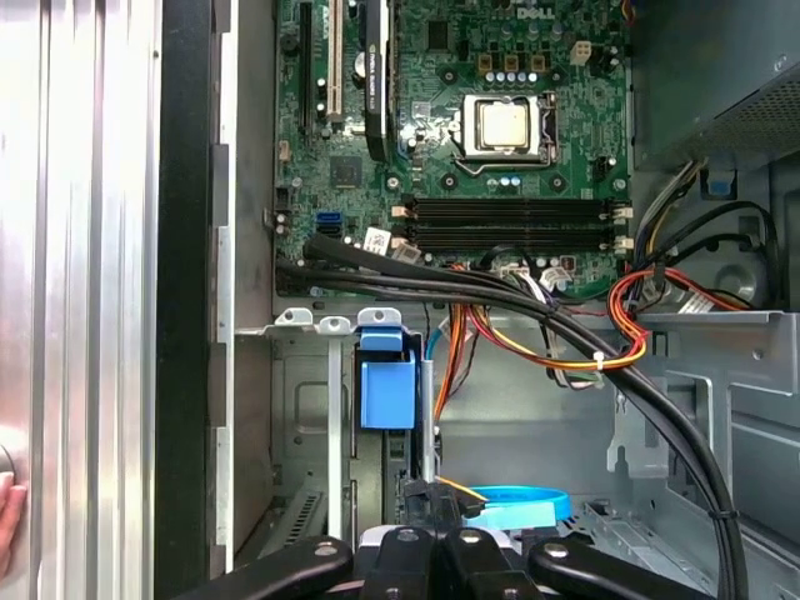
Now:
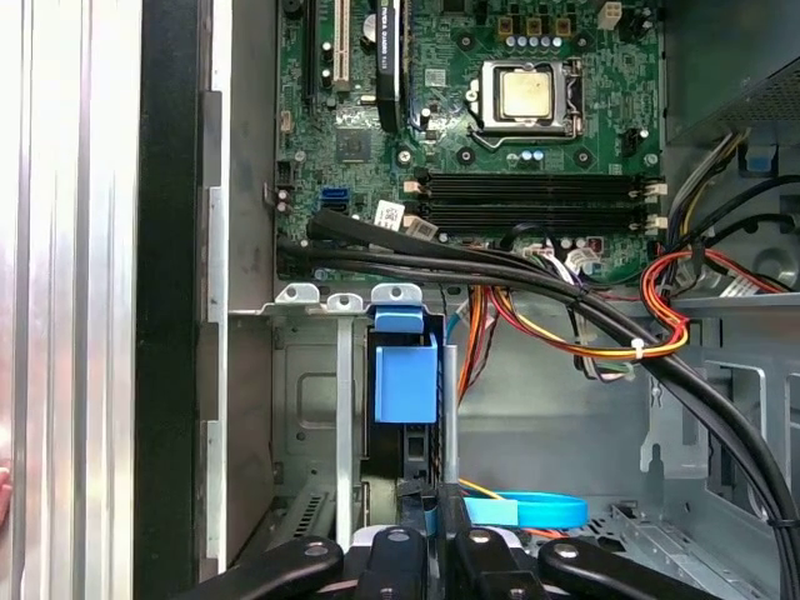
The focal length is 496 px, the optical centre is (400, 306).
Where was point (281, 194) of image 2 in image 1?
[280, 217]
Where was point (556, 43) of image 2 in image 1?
[532, 78]
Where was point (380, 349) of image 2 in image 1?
[365, 364]
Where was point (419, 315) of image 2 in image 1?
[398, 336]
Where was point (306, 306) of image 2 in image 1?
[302, 327]
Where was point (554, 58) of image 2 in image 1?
[530, 91]
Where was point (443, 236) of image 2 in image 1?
[428, 256]
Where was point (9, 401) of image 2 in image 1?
[27, 409]
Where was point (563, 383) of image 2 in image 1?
[538, 390]
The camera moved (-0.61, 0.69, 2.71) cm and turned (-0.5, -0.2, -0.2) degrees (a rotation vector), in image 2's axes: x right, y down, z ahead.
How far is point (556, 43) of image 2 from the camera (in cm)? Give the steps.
In image 1: (532, 78)
Lens distortion: small
With the camera's turn undone = (532, 78) rotated by (0.5, 0.2, 0.2) degrees = (535, 73)
Shift in y = 73 - 43 = 30 px
Pixels from centre = 73 - 306 = -233 px
Depth = (focal length · move down - pixels from centre · move ahead) / shift = (496 · 0.69 - (-233) · 2.71) / 30 = (342.24 - (-631.43)) / 30 = 973.67 / 30 = 32.5 cm
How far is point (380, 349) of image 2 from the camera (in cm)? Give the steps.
In image 1: (365, 364)
Lens distortion: small
With the camera's turn undone = (365, 364) rotated by (0.5, 0.2, 0.2) degrees = (367, 359)
Shift in x = 367 - 380 = -13 px
Pixels from centre = 367 - 400 = -33 px
Depth = (focal length · move right - pixels from centre · move ahead) / shift = (496 · (-0.61) - (-33) · 2.71) / (-13) = (-302.56 - (-89.43)) / (-13) = -213.13 / (-13) = 16.4 cm
